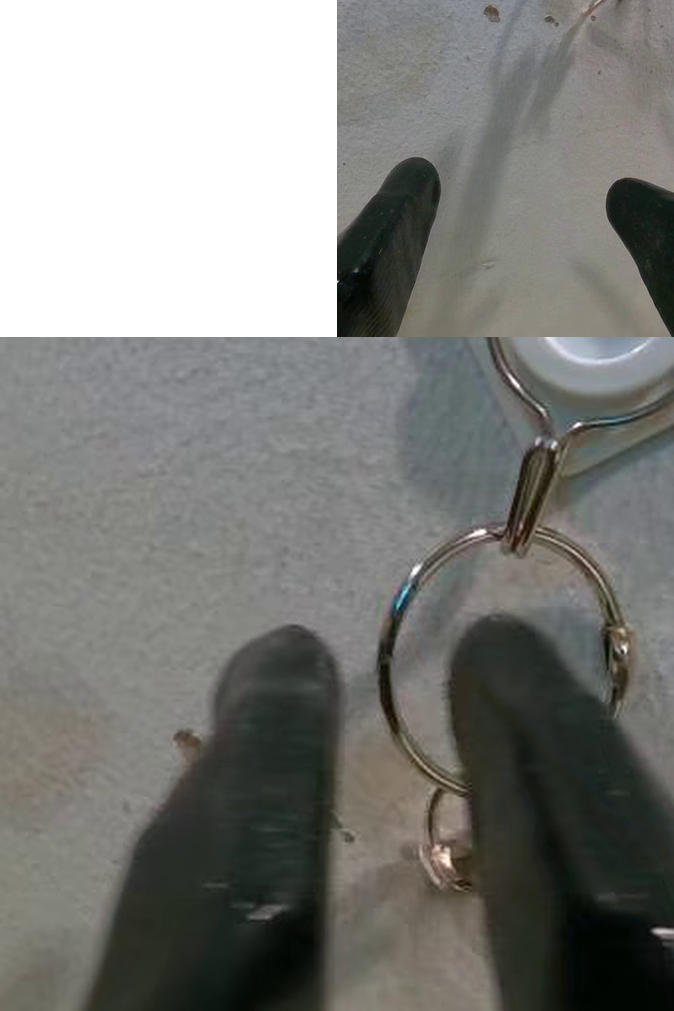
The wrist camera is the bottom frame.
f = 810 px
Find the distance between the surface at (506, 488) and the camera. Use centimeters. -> Around 11.5 cm.
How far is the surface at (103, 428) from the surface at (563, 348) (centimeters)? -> Around 8.6 cm.
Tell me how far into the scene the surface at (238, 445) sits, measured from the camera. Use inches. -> Around 5.4 in.
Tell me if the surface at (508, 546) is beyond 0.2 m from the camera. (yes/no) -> No.
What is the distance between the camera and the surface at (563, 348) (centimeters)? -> Around 10.5 cm.
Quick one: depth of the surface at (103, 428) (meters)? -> Around 0.149 m.
